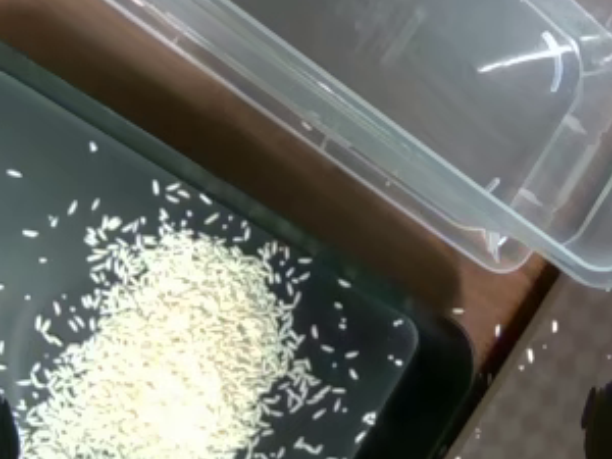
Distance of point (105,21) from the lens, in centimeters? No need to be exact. Its depth is about 29 centimeters.
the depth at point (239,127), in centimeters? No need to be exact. About 31 centimeters.
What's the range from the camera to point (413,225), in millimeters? It's roughly 336 millimeters from the lens.
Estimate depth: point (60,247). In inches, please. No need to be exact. Around 11 inches.
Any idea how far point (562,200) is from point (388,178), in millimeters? I'd say 96 millimeters.
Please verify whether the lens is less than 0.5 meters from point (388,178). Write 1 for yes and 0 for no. 1
